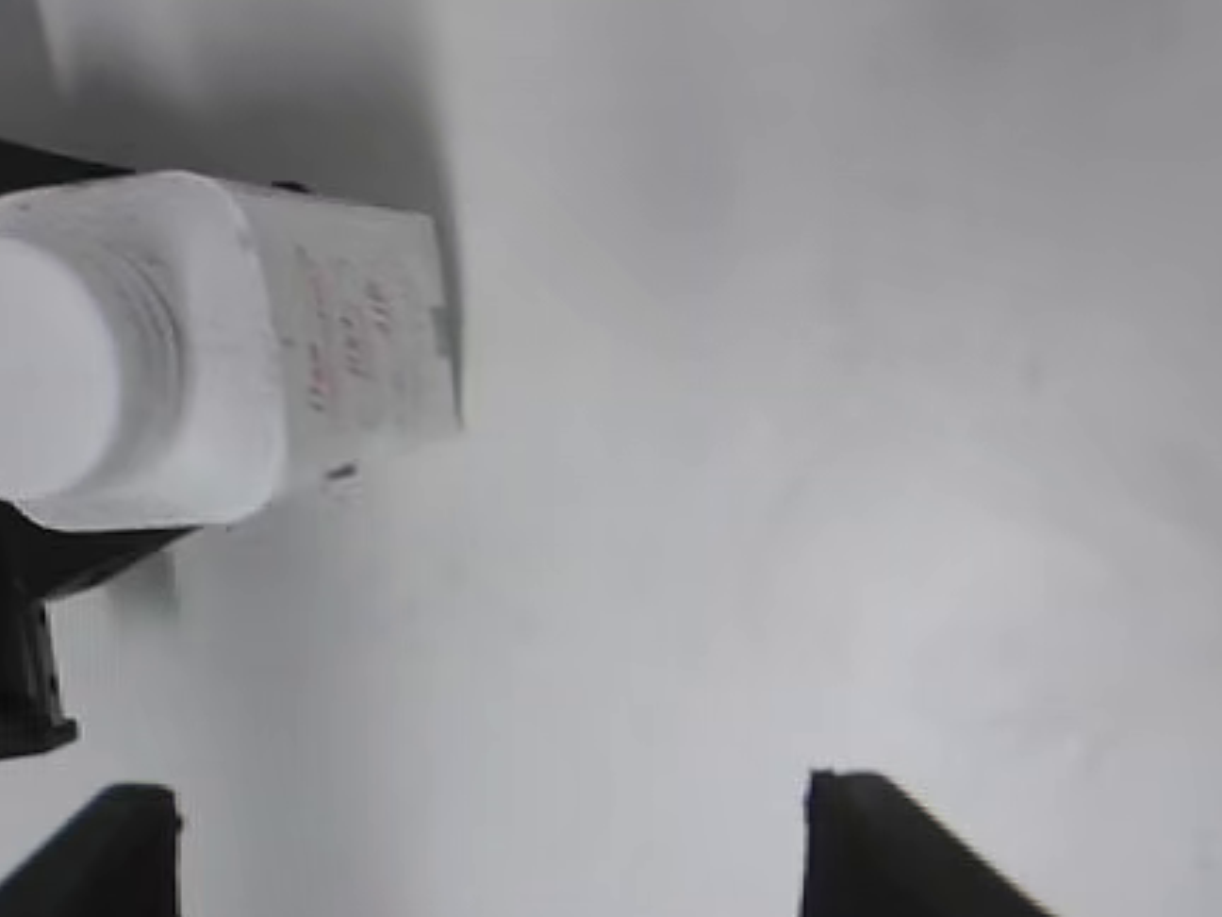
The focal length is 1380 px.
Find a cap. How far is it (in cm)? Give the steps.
Position in the image: (49, 349)
Edges: (25, 239), (25, 499)
Span in the image = 499 - 239 = 260 px
Real span: about 4.1 cm
Depth = focal length * real span / span in the image = 1380 * 4.1 / 260 = 21.8 cm
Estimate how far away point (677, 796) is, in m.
0.33
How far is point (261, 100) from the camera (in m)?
0.31
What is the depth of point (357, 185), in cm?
31.2
